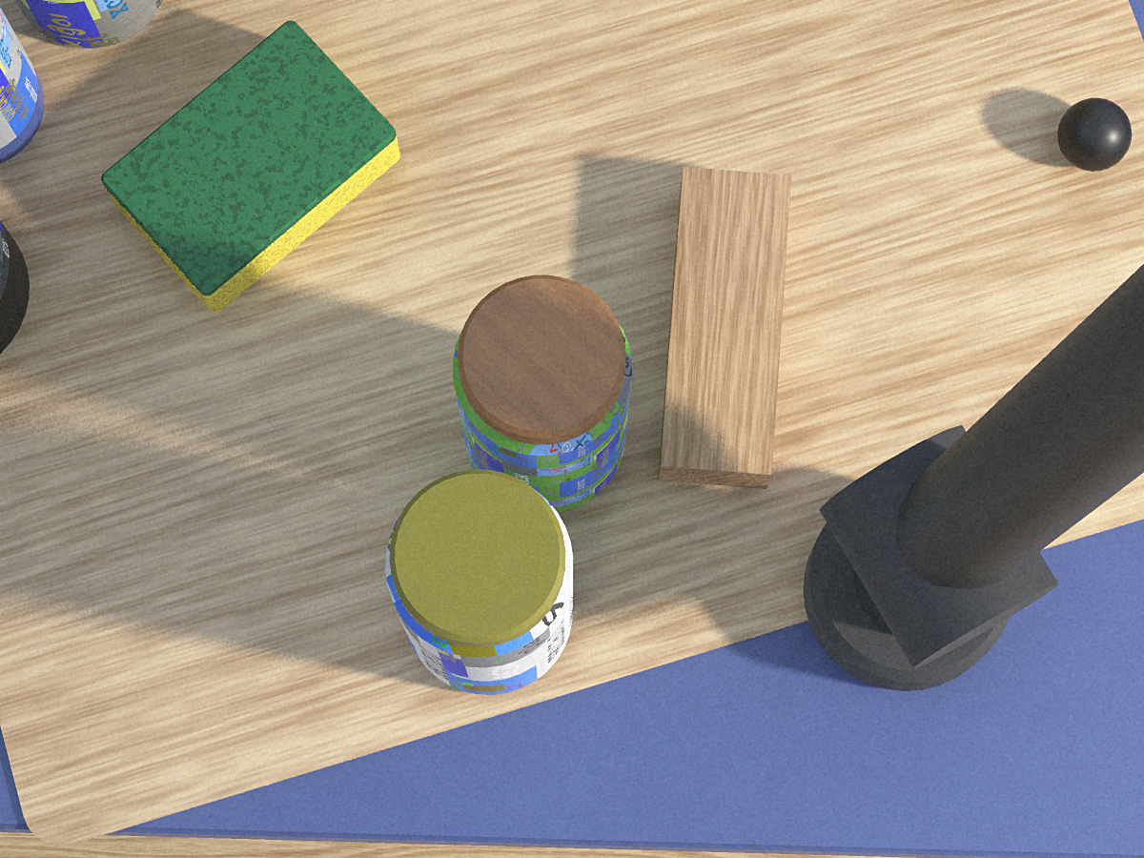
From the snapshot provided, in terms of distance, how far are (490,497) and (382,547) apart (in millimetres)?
147

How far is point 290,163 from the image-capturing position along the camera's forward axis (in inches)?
41.26

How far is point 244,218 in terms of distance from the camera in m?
1.043

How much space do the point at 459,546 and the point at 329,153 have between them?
0.217 meters

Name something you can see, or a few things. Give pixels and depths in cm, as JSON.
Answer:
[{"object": "sponge", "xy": [253, 166], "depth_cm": 104.8}, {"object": "ball", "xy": [1094, 134], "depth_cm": 105.5}]

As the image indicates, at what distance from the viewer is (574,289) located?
0.928m

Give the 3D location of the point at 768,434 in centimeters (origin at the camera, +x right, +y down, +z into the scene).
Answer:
(7.8, 0.2, 102.8)

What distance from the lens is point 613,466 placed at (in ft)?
3.363

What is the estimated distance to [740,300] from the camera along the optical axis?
3.411ft

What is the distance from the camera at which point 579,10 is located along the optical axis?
3.600 feet

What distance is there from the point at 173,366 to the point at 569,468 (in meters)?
0.195

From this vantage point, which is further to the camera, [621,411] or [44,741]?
[44,741]

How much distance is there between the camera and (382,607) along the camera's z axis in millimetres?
1041

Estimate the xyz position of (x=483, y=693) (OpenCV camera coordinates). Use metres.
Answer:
(-0.035, 0.105, 1.024)

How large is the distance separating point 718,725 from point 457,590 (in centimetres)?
17.5

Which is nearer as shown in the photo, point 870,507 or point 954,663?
point 870,507

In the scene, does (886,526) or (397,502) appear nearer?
(886,526)

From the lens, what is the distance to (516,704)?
1.033 meters
